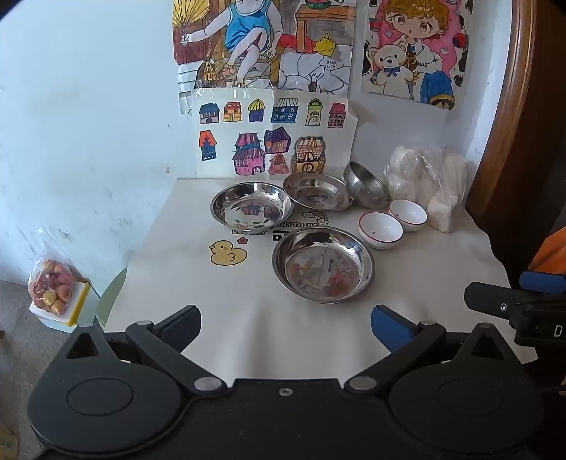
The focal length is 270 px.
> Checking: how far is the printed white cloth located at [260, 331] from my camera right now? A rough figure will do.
14in.
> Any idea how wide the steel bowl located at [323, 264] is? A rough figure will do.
6in.
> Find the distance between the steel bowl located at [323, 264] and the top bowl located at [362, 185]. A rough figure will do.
8in.
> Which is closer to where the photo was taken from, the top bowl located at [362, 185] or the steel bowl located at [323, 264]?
The steel bowl.
